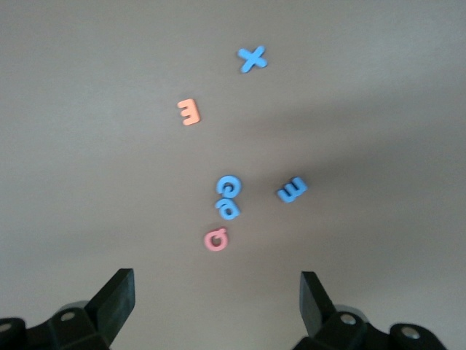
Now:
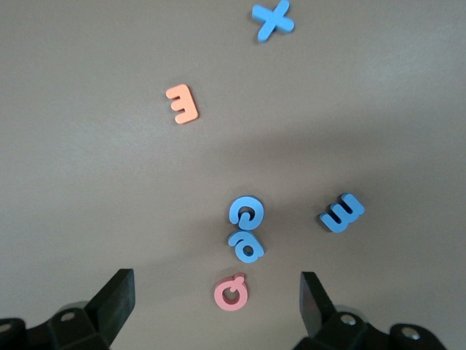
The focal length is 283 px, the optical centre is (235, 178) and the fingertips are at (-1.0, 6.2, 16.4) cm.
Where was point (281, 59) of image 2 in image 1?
[257, 85]
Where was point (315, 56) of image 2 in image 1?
[280, 84]
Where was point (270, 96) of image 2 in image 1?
[249, 108]
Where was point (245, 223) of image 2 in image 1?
[227, 193]
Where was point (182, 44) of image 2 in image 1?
[190, 70]
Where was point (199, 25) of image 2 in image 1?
[202, 58]
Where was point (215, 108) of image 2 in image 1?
[211, 115]
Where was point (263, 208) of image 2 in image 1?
[240, 183]
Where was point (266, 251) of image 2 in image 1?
[241, 212]
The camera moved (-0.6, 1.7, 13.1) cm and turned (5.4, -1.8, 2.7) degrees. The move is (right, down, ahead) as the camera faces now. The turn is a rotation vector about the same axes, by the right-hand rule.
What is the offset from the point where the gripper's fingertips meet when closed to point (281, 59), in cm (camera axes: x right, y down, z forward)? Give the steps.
Match in image 1: (257, 85)
Lens distortion: small
Without the rotation = (257, 85) rotated by (-5.4, 1.8, -2.7) degrees = (262, 112)
Parallax in y = 112 - 59 = 53 px
Pixels from centre = 112 - 178 = -66 px
Depth = (focal length · move down - pixels from centre · move ahead) / parallax = (283 · 1.7 - (-66) · 13.1) / 53 = (481.1 - (-864.6)) / 53 = 1345.7 / 53 = 25.4 cm
Right of the camera = (x - centre x) · depth / focal length = (281 - 235) · 25.4 / 283 = 4.1 cm
Down from the camera = (y - centre y) · depth / focal length = (59 - 178) · 25.4 / 283 = -10.7 cm
From the fingertips = (right, down, depth) - fingertips = (4.1, -10.7, 25.4) - (-1.0, 6.2, 16.4) = (5.1, -16.9, 9.0) cm
Between the fingers? no
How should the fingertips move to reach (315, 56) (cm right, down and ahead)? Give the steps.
Match in image 1: (280, 84)
Lens distortion: small
Without the rotation = (280, 84) rotated by (-5.4, 1.8, -2.7) degrees = (284, 110)
Parallax in y = 110 - 56 = 54 px
Pixels from centre = 110 - 178 = -68 px
Depth = (focal length · move down - pixels from centre · move ahead) / parallax = (283 · 1.7 - (-68) · 13.1) / 54 = (481.1 - (-890.8)) / 54 = 1371.9 / 54 = 25.4 cm
Right of the camera = (x - centre x) · depth / focal length = (315 - 235) · 25.4 / 283 = 7.2 cm
Down from the camera = (y - centre y) · depth / focal length = (56 - 178) · 25.4 / 283 = -10.9 cm
From the fingertips = (right, down, depth) - fingertips = (7.2, -10.9, 25.4) - (-1.0, 6.2, 16.4) = (8.2, -17.1, 9.0) cm
Between the fingers? no
